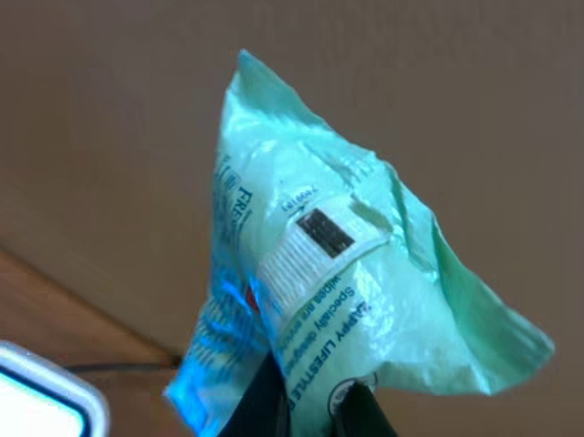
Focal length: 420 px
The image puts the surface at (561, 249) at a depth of 24.0 centimetres.
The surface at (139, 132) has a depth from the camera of 23.5 centimetres.
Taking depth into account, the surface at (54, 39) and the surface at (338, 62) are 14.2 centimetres apart.
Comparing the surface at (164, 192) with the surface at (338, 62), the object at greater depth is the surface at (164, 192).
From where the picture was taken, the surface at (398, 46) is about 18.4 centimetres away.
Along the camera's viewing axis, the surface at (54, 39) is 21.0 centimetres out.
